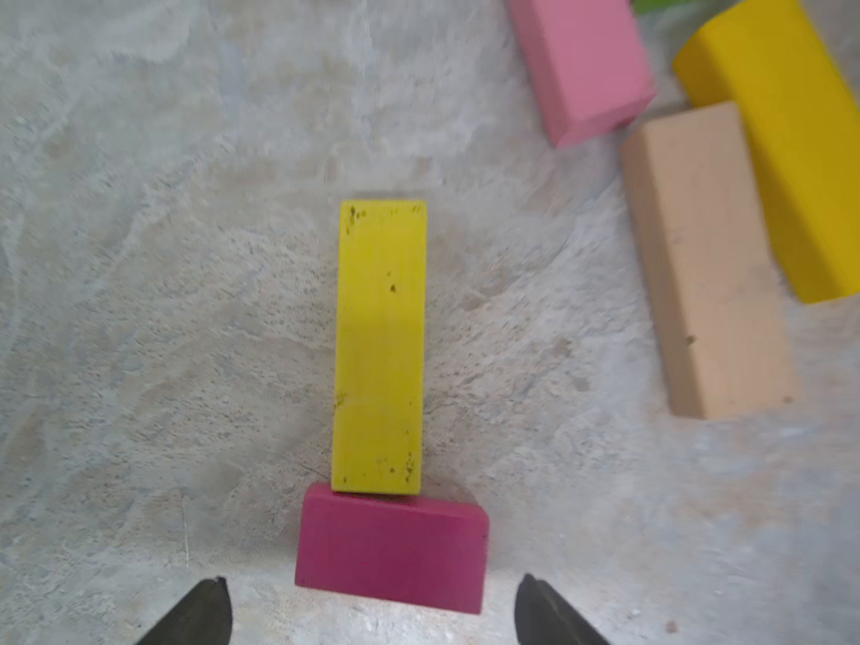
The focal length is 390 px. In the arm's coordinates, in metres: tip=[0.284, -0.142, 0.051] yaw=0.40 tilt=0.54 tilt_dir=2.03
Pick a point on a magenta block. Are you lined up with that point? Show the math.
Magenta block: pixel (387, 548)
Spot straight below the gripper: (376, 557)
Gap right in the picture ≈ 0.003 m
Gap up in the picture ≈ 0.002 m
Picture right, in the arm's axes = (cos(yaw), sin(yaw)) = (cos(0.40), sin(0.40)) = (0.921, 0.389)
Picture up, in the arm's axes = (-sin(yaw), cos(yaw)) = (-0.389, 0.921)
Move = gap right × picture right + gap up × picture up = 0.003 × (0.921, 0.389) + 0.002 × (-0.389, 0.921) = (0.002, 0.003) m
Goal = tip + move = (0.284, -0.142) + (0.002, 0.003) = (0.286, -0.139) m
Length of the move = √(0.002² + 0.003²) = 0.004 m
Lined up (within 0.02 m)? 0.004 < 0.02, so yes
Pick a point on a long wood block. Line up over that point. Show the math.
Long wood block: pixel (685, 158)
Spot straight below the gripper: (376, 557)
Gap right in the picture ≈ 0.095 m
Gap up in the picture ≈ 0.112 m
Picture right, in the arm's axes = (cos(yaw), sin(yaw)) = (cos(0.40), sin(0.40)) = (0.921, 0.389)
Picture up, in the arm's axes = (-sin(yaw), cos(yaw)) = (-0.389, 0.921)
Move = gap right × picture right + gap up × picture up = 0.095 × (0.921, 0.389) + 0.112 × (-0.389, 0.921) = (0.044, 0.140) m
Goal = tip + move = (0.284, -0.142) + (0.044, 0.140) = (0.328, -0.002) m
Length of the move = √(0.044² + 0.140²) = 0.147 m
Already lined up (within 0.02 m)? 0.147 ≥ 0.02, so no
